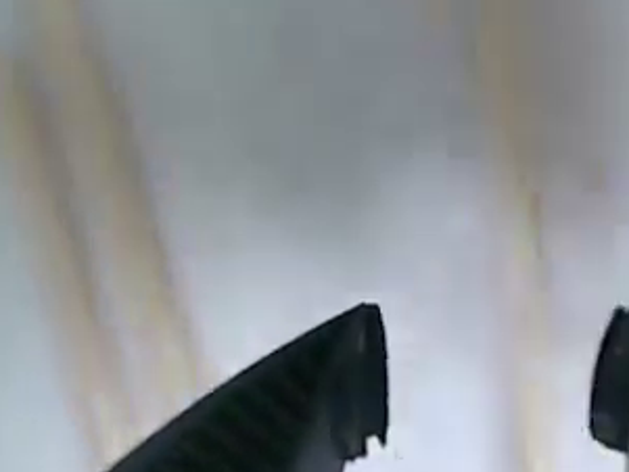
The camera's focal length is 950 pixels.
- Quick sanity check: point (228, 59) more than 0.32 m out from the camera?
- no
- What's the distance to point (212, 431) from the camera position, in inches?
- ~4.3 in
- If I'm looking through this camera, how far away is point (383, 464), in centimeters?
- ~18.7 cm
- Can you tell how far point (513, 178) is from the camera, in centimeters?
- ~17.4 cm
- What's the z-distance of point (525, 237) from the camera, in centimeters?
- ~17.7 cm
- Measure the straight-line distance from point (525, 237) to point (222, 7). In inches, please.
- ~2.7 in
